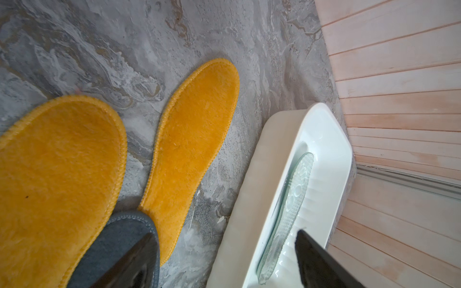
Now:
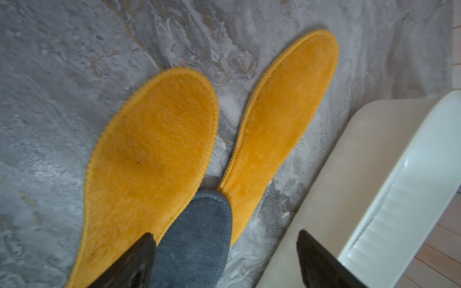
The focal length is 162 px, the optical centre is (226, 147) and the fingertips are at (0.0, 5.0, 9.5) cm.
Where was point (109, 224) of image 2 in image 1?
out of view
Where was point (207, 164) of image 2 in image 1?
[119, 185]
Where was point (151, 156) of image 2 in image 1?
[44, 187]
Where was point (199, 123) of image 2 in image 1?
[102, 146]
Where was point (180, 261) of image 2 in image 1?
out of view
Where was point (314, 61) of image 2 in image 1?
[218, 84]
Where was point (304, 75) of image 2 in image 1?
[211, 95]
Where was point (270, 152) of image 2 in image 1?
[189, 165]
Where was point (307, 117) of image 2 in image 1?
[222, 130]
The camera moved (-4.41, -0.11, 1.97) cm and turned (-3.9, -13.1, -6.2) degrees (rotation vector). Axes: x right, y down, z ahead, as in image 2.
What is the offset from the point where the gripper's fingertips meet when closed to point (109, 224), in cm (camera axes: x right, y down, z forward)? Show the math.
Same point in image 1: out of view, so can't triangulate
Depth by eye ≈ 12.3 cm
Right of the camera ≈ -8.9 cm
Down from the camera ≈ 5.5 cm
Offset = (right, down, depth) − fingertips = (-8.9, 5.5, 12.3) − (0.0, 5.0, 9.5) = (-8.9, 0.5, 2.8) cm
Would the fingertips close on that exact spot? no
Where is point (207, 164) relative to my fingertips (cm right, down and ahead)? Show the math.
Same point in image 1: (119, 185)
Lens distortion: small
Without the rotation = (119, 185) rotated by (3.9, 13.1, 6.2) degrees = (164, 162)
Parallax in x = 164 − 207 = -43 px
Pixels from centre = 164 − 226 = -62 px
Depth = (focal length × move right − pixels from centre × move ahead) / parallax = (162 × (-4.41) − (-62) × 1.97) / (-43) = (-714.42 − (-122.14)) / (-43) = -592.28 / (-43) = 13.8 cm
Right of the camera = (x − centre x) × depth / focal length = (207 − 226) × 13.8 / 162 = -1.6 cm
Down from the camera = (y − centre y) × depth / focal length = (164 − 147) × 13.8 / 162 = 1.4 cm
Offset = (right, down, depth) − fingertips = (-1.6, 1.4, 13.8) − (0.0, 5.0, 9.5) = (-1.6, -3.6, 4.3) cm
Would the fingertips close on that exact spot? no
